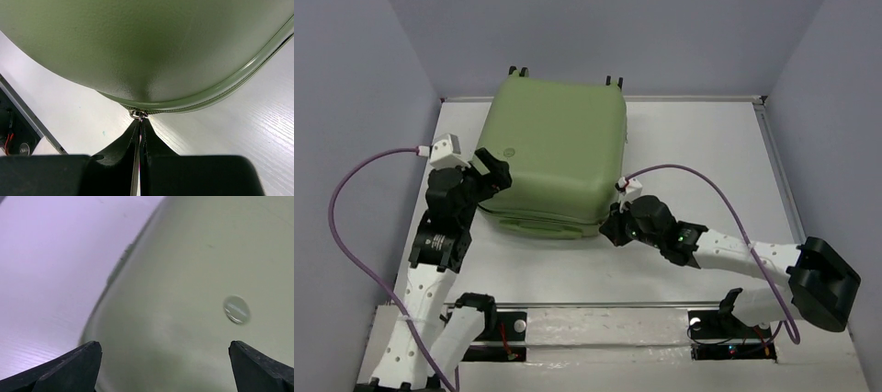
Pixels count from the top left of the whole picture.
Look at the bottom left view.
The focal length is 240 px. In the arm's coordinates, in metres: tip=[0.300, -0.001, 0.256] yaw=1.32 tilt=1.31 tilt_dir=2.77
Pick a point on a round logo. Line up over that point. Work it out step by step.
Round logo: pixel (237, 309)
Where the gripper would land: (141, 362)
Offset right in the image ~ 0.089 m
Offset up in the image ~ 0.056 m
Image right, in the arm's axes = (cos(yaw), sin(yaw)) = (cos(1.32), sin(1.32)) = (0.248, 0.969)
Image up, in the arm's axes = (-sin(yaw), cos(yaw)) = (-0.969, 0.248)
Move = offset right * image right + offset up * image up = 0.089 * (0.248, 0.969) + 0.056 * (-0.969, 0.248) = (-0.032, 0.100) m
Goal = tip + move = (0.300, -0.001) + (-0.032, 0.100) = (0.268, 0.099) m
Distance to move = sqrt((-0.032)**2 + 0.100**2) = 0.105 m
Lined up before moving (within 0.02 m)? 0.105 >= 0.02, so no
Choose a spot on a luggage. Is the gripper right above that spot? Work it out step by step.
Luggage: pixel (221, 244)
Where the gripper would land: (141, 362)
Offset right in the image ~ 0.074 m
Offset up in the image ~ 0.127 m
Image right, in the arm's axes = (cos(yaw), sin(yaw)) = (cos(1.32), sin(1.32)) = (0.248, 0.969)
Image up, in the arm's axes = (-sin(yaw), cos(yaw)) = (-0.969, 0.248)
Move = offset right * image right + offset up * image up = 0.074 * (0.248, 0.969) + 0.127 * (-0.969, 0.248) = (-0.105, 0.103) m
Goal = tip + move = (0.300, -0.001) + (-0.105, 0.103) = (0.195, 0.102) m
Distance to move = sqrt((-0.105)**2 + 0.103**2) = 0.147 m
Lined up (within 0.02 m)? 0.147 >= 0.02, so no
